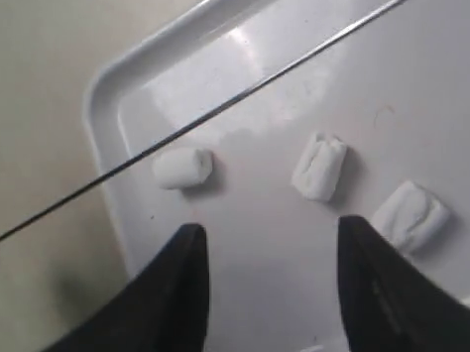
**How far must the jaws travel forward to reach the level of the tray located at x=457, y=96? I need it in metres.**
0.099m

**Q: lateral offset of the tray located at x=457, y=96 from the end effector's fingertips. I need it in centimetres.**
8.1cm right

